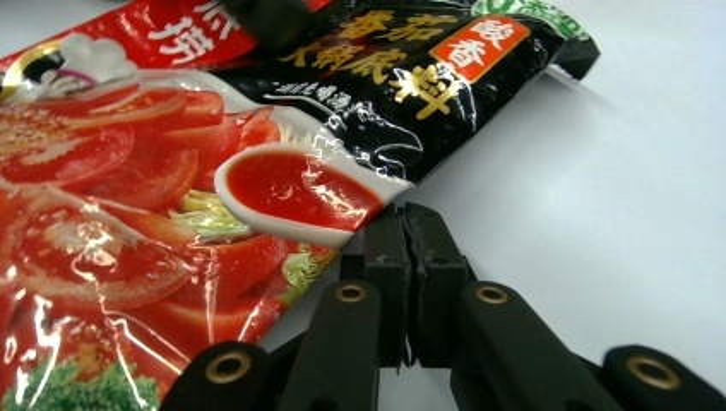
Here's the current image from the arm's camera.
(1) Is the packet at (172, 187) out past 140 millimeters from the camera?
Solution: No.
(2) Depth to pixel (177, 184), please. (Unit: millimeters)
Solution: ~90 millimeters.
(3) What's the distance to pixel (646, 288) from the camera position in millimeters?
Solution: ~117 millimeters.
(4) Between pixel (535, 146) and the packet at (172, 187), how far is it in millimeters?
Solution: ~128 millimeters.
